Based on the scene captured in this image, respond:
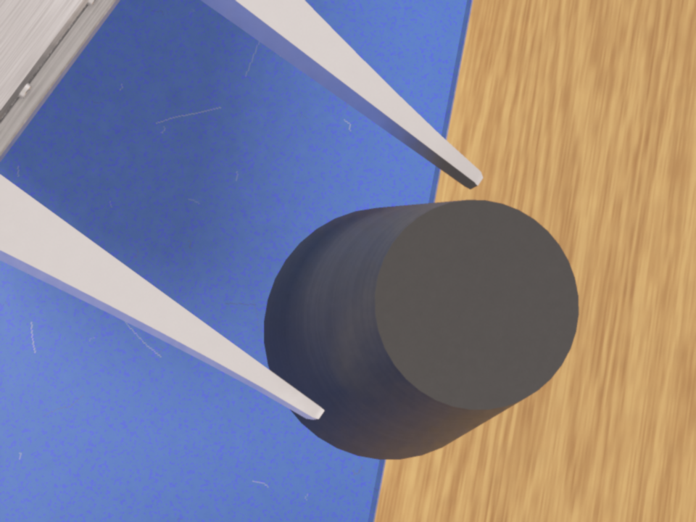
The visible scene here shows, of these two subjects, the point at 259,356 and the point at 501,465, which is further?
the point at 501,465

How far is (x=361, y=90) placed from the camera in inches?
24.37

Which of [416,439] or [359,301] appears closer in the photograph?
[359,301]

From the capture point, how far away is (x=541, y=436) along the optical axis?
184.4cm

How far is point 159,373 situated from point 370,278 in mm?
291

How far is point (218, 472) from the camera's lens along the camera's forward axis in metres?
0.83

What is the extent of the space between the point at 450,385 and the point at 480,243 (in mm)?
40

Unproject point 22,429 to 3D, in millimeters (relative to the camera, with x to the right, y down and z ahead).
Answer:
(-131, 68, 836)

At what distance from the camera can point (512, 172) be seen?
195.0 cm

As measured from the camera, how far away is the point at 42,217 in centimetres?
59.3

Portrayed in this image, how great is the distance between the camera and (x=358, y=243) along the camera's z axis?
1.976ft

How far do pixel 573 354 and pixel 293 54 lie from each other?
4.198 feet

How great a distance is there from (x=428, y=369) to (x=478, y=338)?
0.054 feet

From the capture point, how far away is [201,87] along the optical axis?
901 mm

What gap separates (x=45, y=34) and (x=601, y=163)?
4.583 ft

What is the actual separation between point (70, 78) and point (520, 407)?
1014 mm

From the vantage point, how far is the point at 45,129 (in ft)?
2.92

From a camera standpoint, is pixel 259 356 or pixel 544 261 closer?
pixel 544 261

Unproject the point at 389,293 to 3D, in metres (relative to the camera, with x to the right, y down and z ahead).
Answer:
(0.011, 0.009, 0.565)

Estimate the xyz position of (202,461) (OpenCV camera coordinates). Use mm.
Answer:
(-58, 80, 832)

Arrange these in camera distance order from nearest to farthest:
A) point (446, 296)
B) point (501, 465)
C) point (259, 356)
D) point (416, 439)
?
point (446, 296), point (416, 439), point (259, 356), point (501, 465)

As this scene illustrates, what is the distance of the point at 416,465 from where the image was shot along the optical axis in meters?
1.83

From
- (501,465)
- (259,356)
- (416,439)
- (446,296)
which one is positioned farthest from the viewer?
(501,465)
